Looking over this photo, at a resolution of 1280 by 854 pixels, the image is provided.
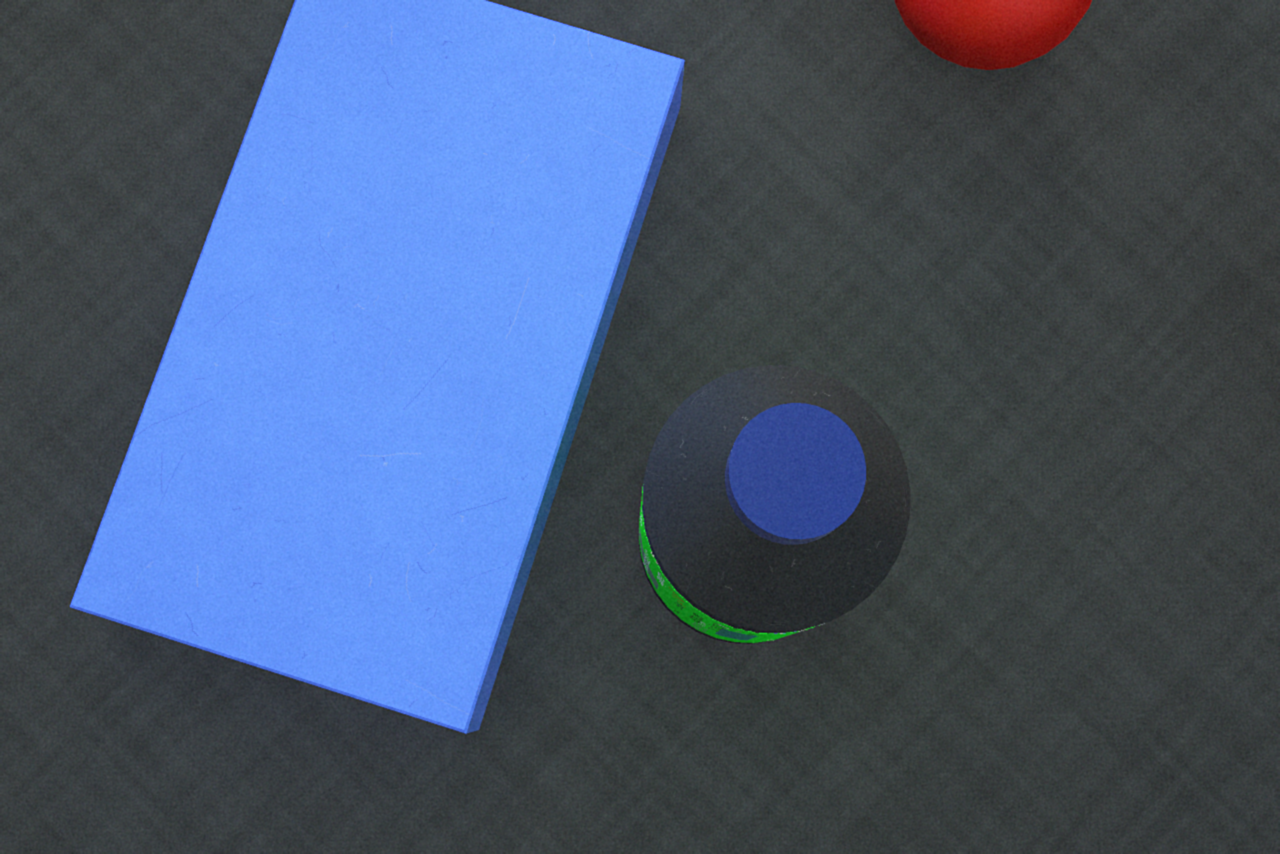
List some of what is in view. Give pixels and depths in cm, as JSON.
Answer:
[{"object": "box", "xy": [387, 349], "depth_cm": 45.9}]

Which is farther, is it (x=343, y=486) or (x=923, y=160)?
(x=923, y=160)

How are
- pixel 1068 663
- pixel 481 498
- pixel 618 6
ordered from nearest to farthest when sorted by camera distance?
pixel 481 498 → pixel 1068 663 → pixel 618 6

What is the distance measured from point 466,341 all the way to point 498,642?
0.290ft

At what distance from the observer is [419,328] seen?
0.460 meters

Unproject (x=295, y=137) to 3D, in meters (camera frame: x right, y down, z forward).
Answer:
(-0.103, -0.087, 0.469)

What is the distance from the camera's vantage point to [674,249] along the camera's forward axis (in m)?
0.507

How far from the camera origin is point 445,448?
454mm

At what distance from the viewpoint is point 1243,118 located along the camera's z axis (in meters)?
0.516

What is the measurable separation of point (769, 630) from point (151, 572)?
18.4 centimetres

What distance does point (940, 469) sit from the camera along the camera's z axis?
1.628 feet

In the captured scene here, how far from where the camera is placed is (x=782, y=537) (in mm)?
339

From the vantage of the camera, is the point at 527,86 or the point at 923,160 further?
the point at 923,160

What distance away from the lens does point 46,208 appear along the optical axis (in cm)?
50.7

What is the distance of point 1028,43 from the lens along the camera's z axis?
47.9cm

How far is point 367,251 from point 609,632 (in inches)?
5.43

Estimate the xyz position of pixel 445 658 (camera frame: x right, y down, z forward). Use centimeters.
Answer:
(-5.5, 6.6, 44.4)

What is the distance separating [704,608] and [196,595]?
0.156 metres
